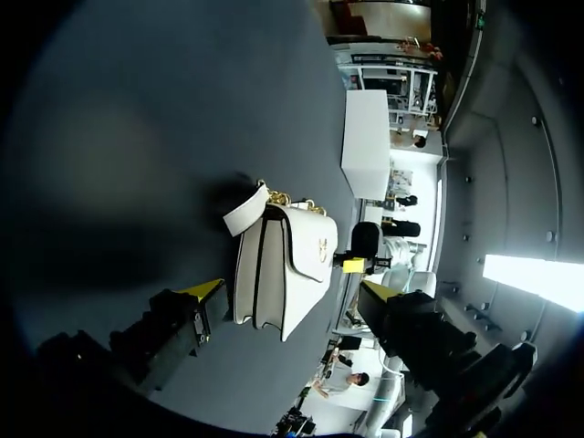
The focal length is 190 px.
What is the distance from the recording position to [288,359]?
385mm

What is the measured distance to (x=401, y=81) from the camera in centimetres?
250.7

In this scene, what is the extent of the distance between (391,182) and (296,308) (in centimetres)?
552.9

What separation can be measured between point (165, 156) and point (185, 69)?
7.2 cm

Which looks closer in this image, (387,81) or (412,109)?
(387,81)

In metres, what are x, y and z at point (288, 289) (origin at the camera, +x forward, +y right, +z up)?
(0.167, -0.003, -0.066)

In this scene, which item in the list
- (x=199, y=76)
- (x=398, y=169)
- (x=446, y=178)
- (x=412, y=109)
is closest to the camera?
(x=199, y=76)

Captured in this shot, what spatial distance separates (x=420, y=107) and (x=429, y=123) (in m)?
0.741

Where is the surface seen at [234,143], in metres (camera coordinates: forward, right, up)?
(0.168, -0.054, 0.069)

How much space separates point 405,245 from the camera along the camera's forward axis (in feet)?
1.686

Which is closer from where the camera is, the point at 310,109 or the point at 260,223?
the point at 260,223

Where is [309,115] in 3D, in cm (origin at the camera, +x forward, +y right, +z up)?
(31.4, 3.3, 18.4)

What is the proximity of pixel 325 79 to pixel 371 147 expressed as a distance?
0.249 m

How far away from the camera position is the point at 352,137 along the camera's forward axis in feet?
1.791

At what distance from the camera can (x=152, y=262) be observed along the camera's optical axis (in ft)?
0.354

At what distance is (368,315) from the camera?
0.088 metres

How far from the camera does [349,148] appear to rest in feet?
1.788

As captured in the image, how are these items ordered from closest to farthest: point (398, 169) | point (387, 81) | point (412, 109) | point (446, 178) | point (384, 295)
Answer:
point (384, 295) < point (387, 81) < point (412, 109) < point (446, 178) < point (398, 169)

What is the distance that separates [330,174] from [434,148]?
5.368m

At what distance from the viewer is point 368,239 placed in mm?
404

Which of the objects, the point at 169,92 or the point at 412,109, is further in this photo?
the point at 412,109

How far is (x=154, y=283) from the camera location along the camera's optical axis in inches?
4.29

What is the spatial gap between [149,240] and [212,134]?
98 millimetres
